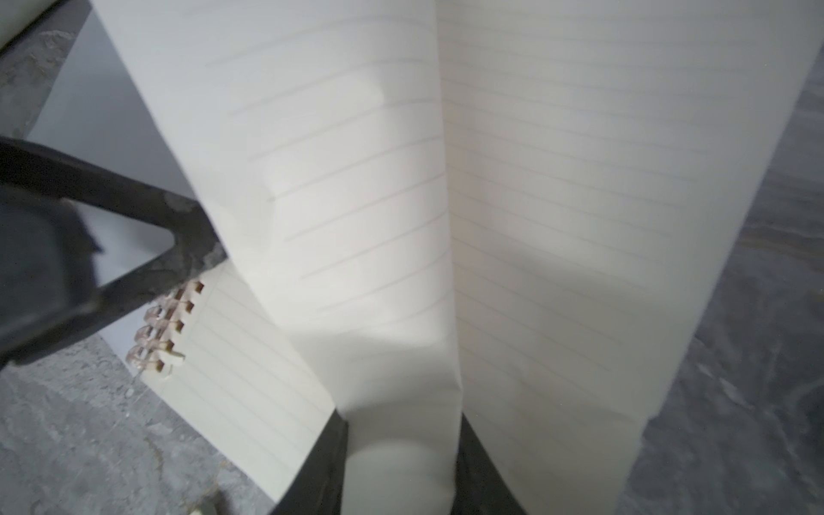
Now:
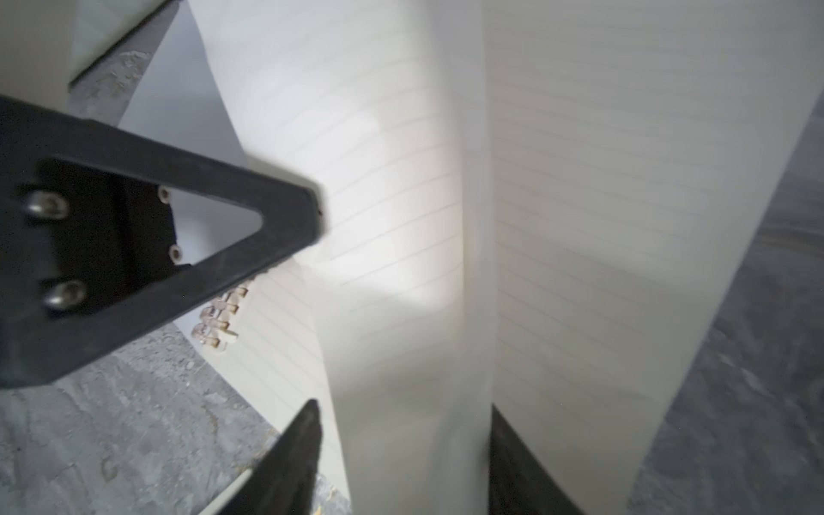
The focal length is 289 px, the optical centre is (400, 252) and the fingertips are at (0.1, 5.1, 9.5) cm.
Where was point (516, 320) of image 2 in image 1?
[485, 329]
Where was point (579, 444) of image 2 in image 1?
[555, 466]
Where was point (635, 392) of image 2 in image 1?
[613, 408]
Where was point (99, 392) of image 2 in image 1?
[25, 426]
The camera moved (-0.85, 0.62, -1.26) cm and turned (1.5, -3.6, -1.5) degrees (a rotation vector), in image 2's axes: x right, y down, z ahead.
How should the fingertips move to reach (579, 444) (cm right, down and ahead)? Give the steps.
In image 1: (555, 466)
Lens distortion: small
With the camera's turn undone = (555, 466) rotated by (-1.5, 3.6, 1.5) degrees = (577, 491)
Shift in y = 491 - 444 = 47 px
Pixels from centre = 491 - 252 = 239 px
Depth = (focal length * move down - pixels from centre * move ahead) / shift = (289 * 0.62 - 239 * (-1.26)) / 47 = (179.18 - (-301.14)) / 47 = 480.32 / 47 = 10.2 cm
Right of the camera ~ 6.4 cm
Down from the camera ~ 6.3 cm
Offset = (right, down, depth) - fingertips = (6.4, 6.3, 10.2) - (0.1, 5.1, 9.5) = (6.3, 1.2, 0.7) cm
Between the fingers? no
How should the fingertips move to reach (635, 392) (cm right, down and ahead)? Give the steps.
In image 1: (613, 408)
Lens distortion: small
With the camera's turn undone = (613, 408) rotated by (-1.5, 3.6, 1.5) degrees = (641, 432)
Shift in y = 432 - 392 = 40 px
Pixels from centre = 432 - 252 = 180 px
Depth = (focal length * move down - pixels from centre * move ahead) / shift = (289 * 0.62 - 180 * (-1.26)) / 40 = (179.18 - (-226.8)) / 40 = 405.98 / 40 = 10.1 cm
Right of the camera ~ 8.3 cm
Down from the camera ~ 4.6 cm
Offset = (right, down, depth) - fingertips = (8.3, 4.6, 10.1) - (0.1, 5.1, 9.5) = (8.2, -0.5, 0.6) cm
Between the fingers? no
